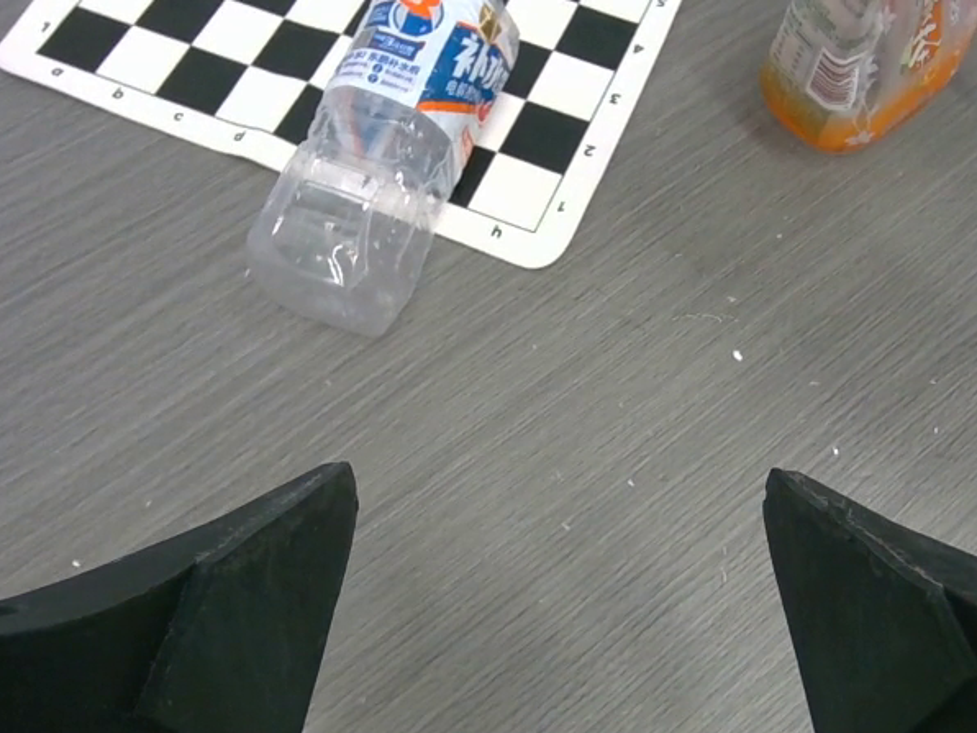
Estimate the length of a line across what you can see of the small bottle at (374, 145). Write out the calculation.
Real span: about 6.6 cm
Opposite edges: (315, 119), (456, 181)
Span in the image = sqrt((456 - 315)^2 + (181 - 119)^2) = 154 px
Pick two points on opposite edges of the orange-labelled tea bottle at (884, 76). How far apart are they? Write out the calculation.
Real span: about 10.1 cm
Opposite edges: (761, 76), (951, 76)
Span in the image = 951 - 761 = 190 px
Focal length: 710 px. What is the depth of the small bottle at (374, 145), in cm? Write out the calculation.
Distance = focal length * real span / span in the image = 710 * 6.6 / 154 = 30.4 cm
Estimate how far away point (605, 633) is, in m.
0.296
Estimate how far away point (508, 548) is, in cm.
30.6
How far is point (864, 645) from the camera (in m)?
0.101
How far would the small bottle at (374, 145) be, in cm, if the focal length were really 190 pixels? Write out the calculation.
Distance = focal length * real span / span in the image = 190 * 6.6 / 154 = 8.1 cm
